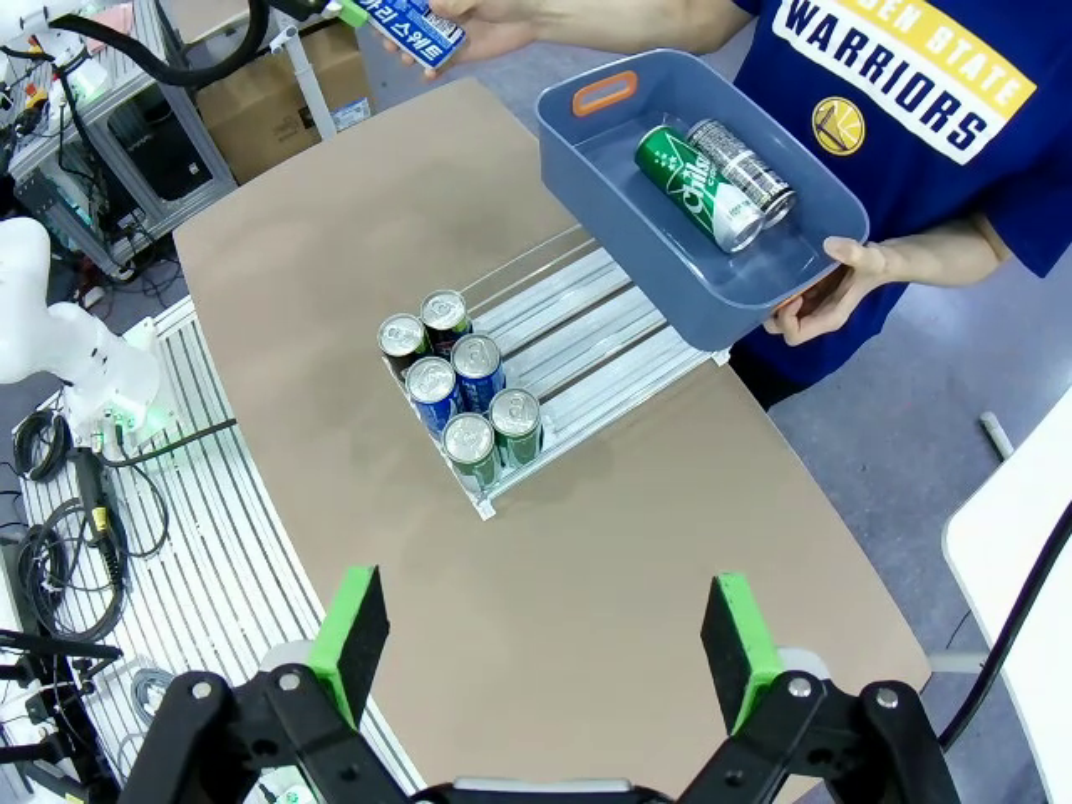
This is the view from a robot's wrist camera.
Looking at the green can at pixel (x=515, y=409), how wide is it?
1.8 inches.
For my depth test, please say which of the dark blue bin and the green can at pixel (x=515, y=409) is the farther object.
The green can.
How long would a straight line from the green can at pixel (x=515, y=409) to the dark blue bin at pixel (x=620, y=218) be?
8.5 inches.
